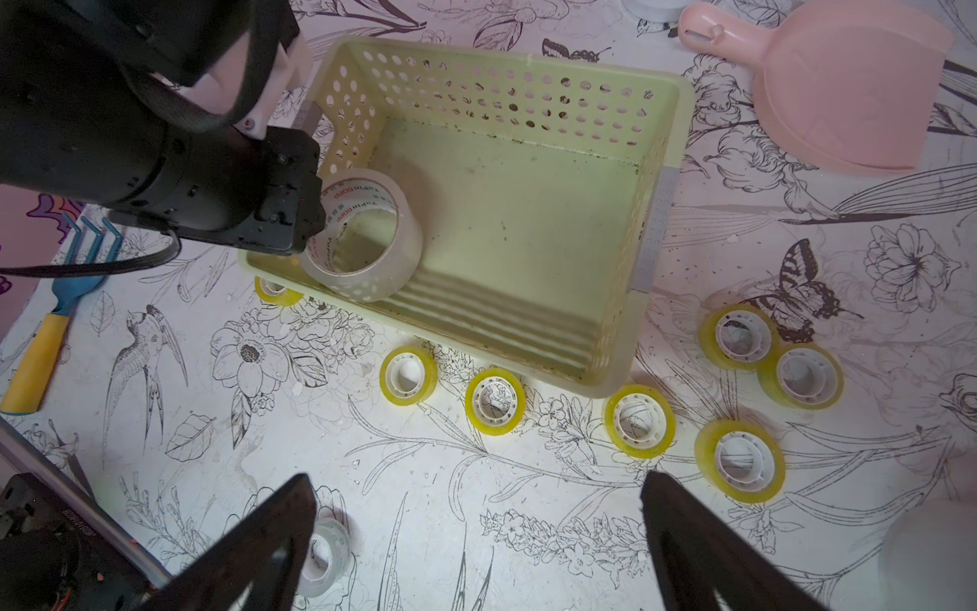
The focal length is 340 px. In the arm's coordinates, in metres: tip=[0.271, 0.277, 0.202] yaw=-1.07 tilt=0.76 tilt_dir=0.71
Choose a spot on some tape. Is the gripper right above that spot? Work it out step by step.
Tape: pixel (738, 454)
Spot straight below the gripper: (526, 438)
Error right in the image ~ 0.152 m
Error up in the image ~ -0.008 m
Image right, in the arm's axes = (cos(yaw), sin(yaw)) = (cos(-1.07), sin(-1.07)) = (0.480, -0.877)
Image up, in the arm's axes = (-sin(yaw), cos(yaw)) = (0.877, 0.480)
Move = error right * image right + error up * image up = 0.152 * (0.480, -0.877) + (-0.008) * (0.877, 0.480) = (0.066, -0.137) m
Goal = tip + move = (0.271, 0.277) + (0.066, -0.137) = (0.337, 0.140) m
Distance to move = sqrt(0.066**2 + (-0.137)**2) = 0.152 m
Lined up (within 0.02 m)? 0.152 >= 0.02, so no
